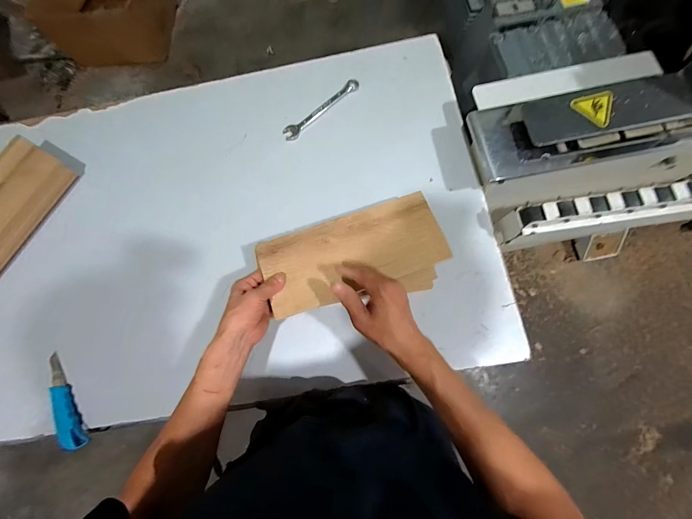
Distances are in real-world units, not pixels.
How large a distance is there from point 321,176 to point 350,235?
0.221 metres

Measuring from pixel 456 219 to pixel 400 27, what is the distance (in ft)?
5.971

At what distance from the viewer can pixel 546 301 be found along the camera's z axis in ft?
4.575

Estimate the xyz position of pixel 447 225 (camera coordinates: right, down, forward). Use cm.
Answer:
(19.5, -6.5, 58.2)

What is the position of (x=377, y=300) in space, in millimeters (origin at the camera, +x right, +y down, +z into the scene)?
(39, 50, 369)

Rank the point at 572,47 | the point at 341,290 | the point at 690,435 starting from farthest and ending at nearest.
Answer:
the point at 690,435
the point at 572,47
the point at 341,290

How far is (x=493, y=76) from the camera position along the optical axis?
60.4cm

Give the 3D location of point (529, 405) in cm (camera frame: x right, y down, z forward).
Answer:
(79.4, 63.0, 130.6)

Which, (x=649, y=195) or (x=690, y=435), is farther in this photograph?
(x=690, y=435)

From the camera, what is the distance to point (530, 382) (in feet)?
4.335

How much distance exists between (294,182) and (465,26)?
556 mm

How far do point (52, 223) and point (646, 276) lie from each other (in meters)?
2.178

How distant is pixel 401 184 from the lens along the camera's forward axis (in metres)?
0.623

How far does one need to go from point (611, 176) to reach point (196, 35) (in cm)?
219.6

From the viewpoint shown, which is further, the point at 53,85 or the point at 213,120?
the point at 53,85

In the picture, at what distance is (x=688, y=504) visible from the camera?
122.8 centimetres

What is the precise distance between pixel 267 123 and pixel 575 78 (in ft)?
1.931

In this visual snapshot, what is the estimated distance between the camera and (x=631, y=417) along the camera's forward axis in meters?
1.284

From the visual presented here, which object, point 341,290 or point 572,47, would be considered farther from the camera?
point 572,47

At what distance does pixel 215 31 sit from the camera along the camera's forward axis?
179.9 centimetres

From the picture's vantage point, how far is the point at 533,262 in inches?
57.49

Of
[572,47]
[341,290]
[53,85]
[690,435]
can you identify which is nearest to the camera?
[341,290]

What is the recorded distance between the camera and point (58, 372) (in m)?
0.580
